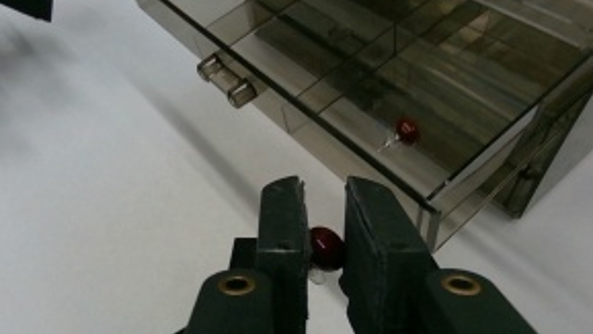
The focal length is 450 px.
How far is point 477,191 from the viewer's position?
0.508 ft

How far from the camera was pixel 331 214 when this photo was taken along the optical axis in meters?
0.247

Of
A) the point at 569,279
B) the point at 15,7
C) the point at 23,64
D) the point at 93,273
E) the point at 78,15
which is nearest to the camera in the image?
the point at 569,279

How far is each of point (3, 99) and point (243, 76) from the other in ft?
0.851

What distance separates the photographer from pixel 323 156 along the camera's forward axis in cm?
18.0

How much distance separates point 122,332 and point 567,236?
8.97 inches

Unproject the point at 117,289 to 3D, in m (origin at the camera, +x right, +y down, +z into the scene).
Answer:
(-0.095, 0.066, 0.233)

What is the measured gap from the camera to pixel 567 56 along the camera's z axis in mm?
159

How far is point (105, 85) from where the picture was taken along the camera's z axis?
342 millimetres

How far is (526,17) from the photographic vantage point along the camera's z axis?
6.56 inches

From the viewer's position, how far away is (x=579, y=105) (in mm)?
166

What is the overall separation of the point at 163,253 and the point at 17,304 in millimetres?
83

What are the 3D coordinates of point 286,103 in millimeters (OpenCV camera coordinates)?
(-4, -24, 173)

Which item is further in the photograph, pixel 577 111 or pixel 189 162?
pixel 189 162

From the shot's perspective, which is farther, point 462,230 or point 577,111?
point 462,230

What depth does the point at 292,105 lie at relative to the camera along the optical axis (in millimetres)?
169

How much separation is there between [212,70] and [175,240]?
10.0 centimetres
